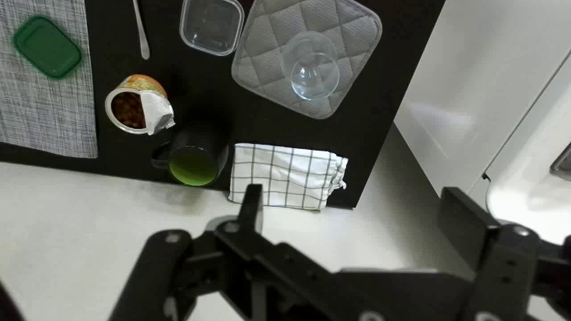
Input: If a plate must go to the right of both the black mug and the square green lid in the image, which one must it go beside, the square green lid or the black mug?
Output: the black mug
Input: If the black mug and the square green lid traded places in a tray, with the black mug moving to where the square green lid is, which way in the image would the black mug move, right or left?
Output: left
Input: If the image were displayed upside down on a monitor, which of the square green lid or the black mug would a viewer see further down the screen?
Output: the square green lid
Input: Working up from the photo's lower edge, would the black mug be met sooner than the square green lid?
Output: yes
